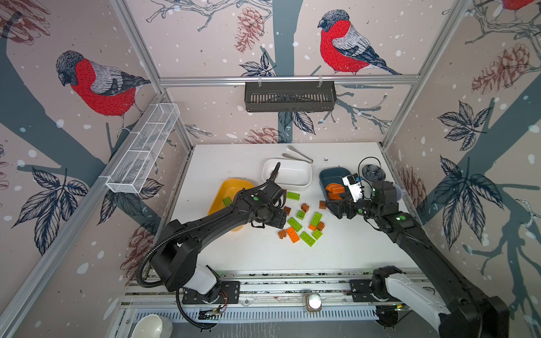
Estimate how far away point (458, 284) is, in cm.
42.6
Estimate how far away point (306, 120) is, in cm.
118.3
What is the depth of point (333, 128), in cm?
121.9
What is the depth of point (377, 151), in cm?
122.9
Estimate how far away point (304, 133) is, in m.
1.249
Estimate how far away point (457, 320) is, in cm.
39.0
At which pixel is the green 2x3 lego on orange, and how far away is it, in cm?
(315, 220), 91.7 cm
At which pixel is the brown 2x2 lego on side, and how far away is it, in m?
(304, 207), 0.949 m
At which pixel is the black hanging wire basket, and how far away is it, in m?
(289, 98), 1.087 m
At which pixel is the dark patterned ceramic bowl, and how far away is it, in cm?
(371, 171), 107.2 cm
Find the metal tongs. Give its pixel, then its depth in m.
(296, 154), 1.212 m
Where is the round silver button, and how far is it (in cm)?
(313, 300), 63.8 cm
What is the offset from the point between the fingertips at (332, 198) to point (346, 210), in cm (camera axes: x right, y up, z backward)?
2.1, -2.2, 9.3
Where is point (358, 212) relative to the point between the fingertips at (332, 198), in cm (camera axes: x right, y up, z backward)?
6.0, -2.7, 10.3
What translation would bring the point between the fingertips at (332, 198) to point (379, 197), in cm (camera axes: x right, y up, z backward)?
9.8, 3.4, 16.9
